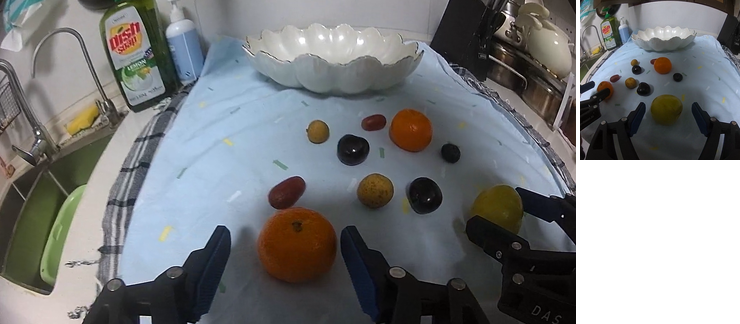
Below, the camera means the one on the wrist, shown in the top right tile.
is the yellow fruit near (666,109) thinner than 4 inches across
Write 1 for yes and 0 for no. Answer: 1
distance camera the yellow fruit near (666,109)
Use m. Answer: Estimated at 0.096 metres.
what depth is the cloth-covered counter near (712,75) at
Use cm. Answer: It's roughly 19.1 centimetres from the lens.
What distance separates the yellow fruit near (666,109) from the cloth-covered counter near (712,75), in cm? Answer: It comes to 16.2 centimetres.
